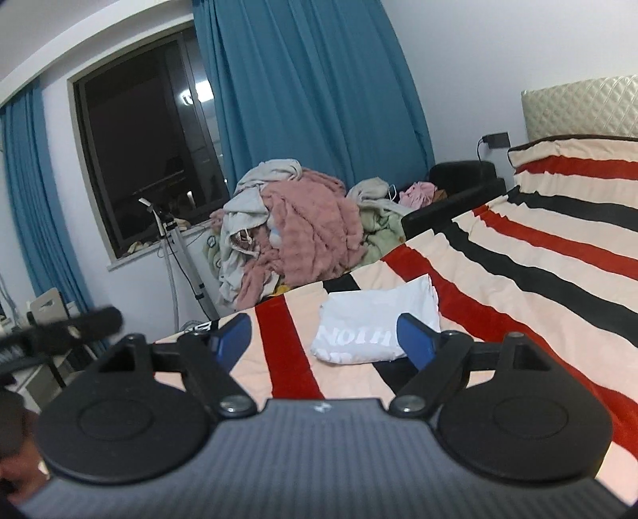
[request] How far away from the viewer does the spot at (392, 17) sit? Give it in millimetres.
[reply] 1687 mm
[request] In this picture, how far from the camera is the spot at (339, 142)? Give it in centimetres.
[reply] 184.4 cm
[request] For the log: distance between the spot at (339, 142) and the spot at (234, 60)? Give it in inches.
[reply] 35.3 in
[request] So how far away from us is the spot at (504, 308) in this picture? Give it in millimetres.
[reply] 517 mm
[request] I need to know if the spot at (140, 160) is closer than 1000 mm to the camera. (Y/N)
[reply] N
